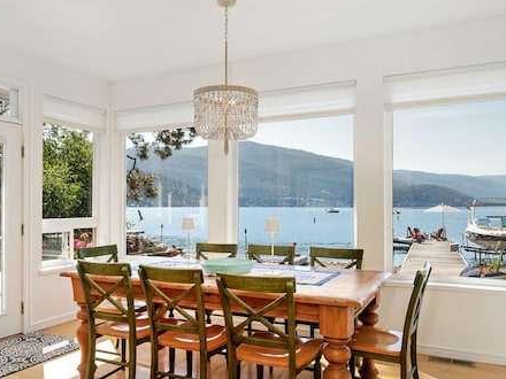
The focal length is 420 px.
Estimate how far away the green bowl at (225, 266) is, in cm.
299.0
